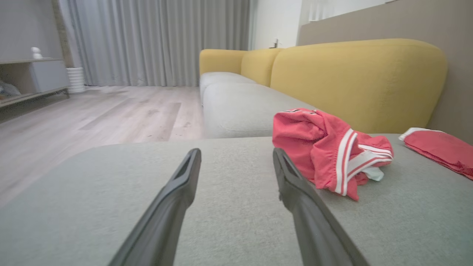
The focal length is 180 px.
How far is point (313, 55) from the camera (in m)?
1.056
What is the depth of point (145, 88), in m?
3.228
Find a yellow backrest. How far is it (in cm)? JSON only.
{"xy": [371, 80], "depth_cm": 69.0}
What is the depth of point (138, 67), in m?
3.312
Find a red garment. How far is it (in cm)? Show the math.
Location: (330, 150)
Edges: (314, 183), (341, 119)
Apparent size = √((341 − 314)² + (183 − 119)²) = 69 px
Real size ≈ 11.0 cm
Depth = focal length × real size / apparent size = 180 × 11.0 / 69 = 28.7 cm
